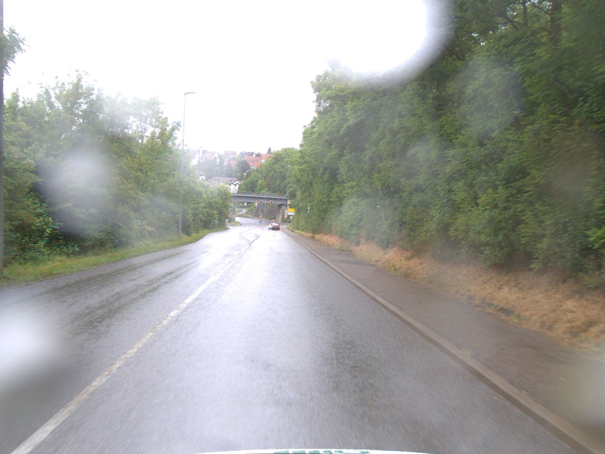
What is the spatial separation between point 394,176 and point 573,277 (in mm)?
13715

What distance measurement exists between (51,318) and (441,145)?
44.3ft

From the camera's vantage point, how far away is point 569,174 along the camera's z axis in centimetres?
1131

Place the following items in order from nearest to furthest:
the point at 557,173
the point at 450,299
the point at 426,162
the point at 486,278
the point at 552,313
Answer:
1. the point at 552,313
2. the point at 557,173
3. the point at 450,299
4. the point at 486,278
5. the point at 426,162

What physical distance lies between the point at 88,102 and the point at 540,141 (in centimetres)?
1767

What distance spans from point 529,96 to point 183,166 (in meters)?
32.5

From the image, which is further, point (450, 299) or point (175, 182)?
point (175, 182)

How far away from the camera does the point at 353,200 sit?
38.2 meters

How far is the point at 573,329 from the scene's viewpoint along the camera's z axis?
9349mm

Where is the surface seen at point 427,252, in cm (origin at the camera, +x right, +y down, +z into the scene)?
(402, 78, 1973)

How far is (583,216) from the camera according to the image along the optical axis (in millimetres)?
10603

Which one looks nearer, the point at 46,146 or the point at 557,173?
the point at 557,173

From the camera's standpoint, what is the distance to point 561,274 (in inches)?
467

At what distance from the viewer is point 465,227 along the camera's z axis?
16.3 m

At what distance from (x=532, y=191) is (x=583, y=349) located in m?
5.47

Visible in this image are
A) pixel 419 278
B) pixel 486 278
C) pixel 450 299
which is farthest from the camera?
pixel 419 278

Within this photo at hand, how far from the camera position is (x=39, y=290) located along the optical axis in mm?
12789

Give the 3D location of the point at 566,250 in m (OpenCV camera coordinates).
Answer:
(4.70, 0.40, 10.95)

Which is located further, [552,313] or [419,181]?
[419,181]

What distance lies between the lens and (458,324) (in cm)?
949

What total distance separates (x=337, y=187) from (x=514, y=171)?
35.7 m

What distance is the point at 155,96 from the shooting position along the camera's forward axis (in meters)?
39.1

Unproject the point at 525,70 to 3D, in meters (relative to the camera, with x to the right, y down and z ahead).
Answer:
(4.56, -3.04, 12.54)
